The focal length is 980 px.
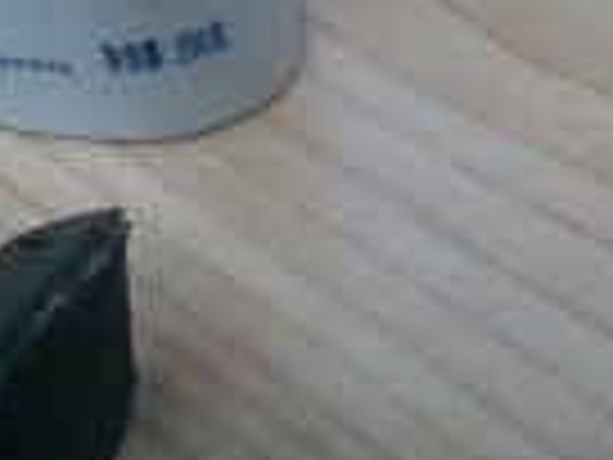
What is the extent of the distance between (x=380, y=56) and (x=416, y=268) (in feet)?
0.102

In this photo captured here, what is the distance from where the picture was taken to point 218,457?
10.3cm

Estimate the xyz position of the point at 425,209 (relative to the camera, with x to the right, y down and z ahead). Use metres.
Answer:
(0.014, -0.002, 0.116)

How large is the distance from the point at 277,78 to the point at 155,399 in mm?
42

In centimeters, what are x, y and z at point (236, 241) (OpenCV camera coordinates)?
(-0.8, 0.1, 11.5)

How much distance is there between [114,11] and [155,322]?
3.4 centimetres

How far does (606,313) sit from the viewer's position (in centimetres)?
10.8

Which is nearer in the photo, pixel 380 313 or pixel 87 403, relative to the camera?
pixel 87 403

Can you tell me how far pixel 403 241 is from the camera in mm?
114

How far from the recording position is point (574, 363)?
10.6cm

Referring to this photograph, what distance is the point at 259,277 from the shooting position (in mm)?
113

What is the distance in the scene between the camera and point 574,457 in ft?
0.330

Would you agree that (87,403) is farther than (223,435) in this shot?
No

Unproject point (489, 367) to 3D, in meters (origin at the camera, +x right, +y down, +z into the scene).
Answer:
(0.020, 0.015, 0.106)

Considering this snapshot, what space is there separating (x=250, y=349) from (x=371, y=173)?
0.027 meters

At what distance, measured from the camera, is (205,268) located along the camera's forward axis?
11.4 cm

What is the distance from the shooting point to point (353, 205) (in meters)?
0.117

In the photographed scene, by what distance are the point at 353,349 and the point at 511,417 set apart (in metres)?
0.019

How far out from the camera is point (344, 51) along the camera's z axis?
0.422ft

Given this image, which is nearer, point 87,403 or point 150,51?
point 87,403

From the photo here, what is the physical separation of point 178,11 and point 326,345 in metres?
0.039
